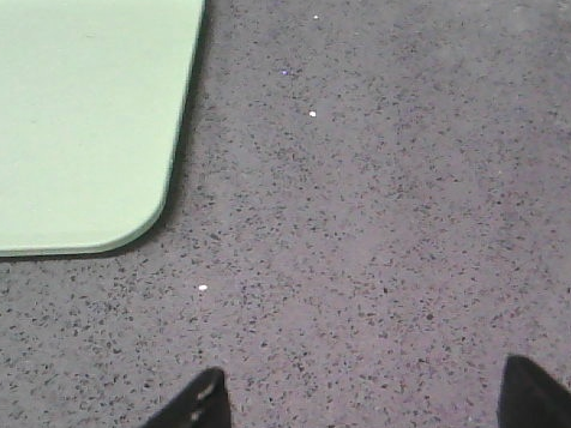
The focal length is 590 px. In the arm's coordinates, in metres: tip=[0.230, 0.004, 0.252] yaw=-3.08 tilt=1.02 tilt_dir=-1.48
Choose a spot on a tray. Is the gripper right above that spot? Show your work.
Tray: pixel (85, 55)
Spot straight below the gripper: below the image
Error right in the image: about -0.203 m
Error up in the image: about 0.320 m
Image right, in the arm's axes = (cos(yaw), sin(yaw)) = (cos(-3.08), sin(-3.08)) = (-0.998, -0.062)
Image up, in the arm's axes = (-sin(yaw), cos(yaw)) = (0.062, -0.998)
Move = error right * image right + error up * image up = -0.203 * (-0.998, -0.062) + 0.320 * (0.062, -0.998) = (0.222, -0.307) m
Goal = tip + move = (0.230, 0.004) + (0.222, -0.307) = (0.452, -0.303) m
Length of the move = sqrt(0.222^2 + (-0.307)^2) = 0.379 m
Lined up (within 0.02 m)? 0.379 >= 0.02, so no
